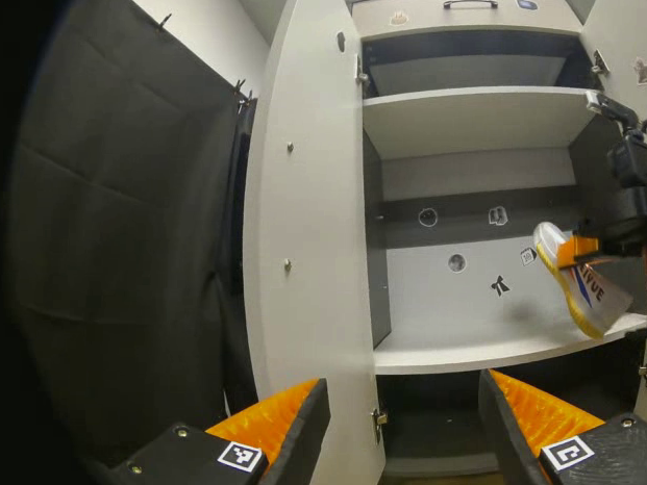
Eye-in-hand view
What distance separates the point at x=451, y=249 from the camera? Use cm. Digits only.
61.1
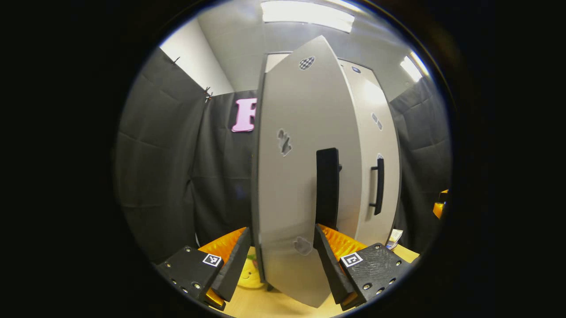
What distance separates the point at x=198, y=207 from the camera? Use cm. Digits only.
102.0
